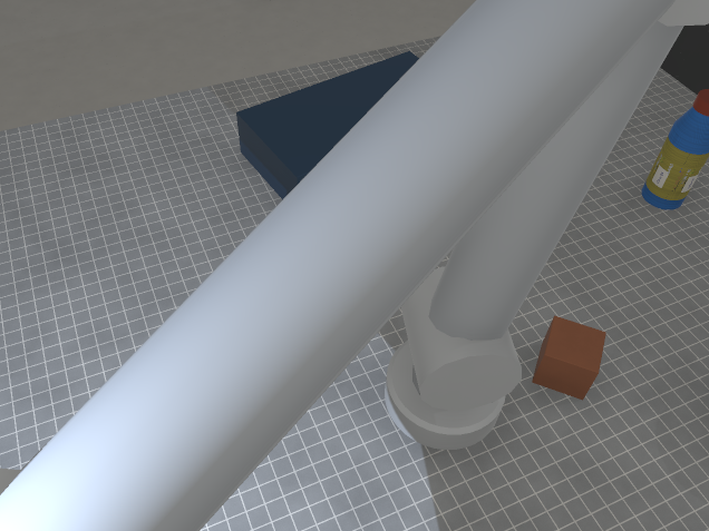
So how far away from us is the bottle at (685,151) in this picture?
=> I'd say 0.706 m.
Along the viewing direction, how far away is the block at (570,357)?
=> About 0.568 m.
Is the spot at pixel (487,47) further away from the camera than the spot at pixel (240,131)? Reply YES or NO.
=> NO
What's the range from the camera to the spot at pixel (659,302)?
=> That's 0.673 m.
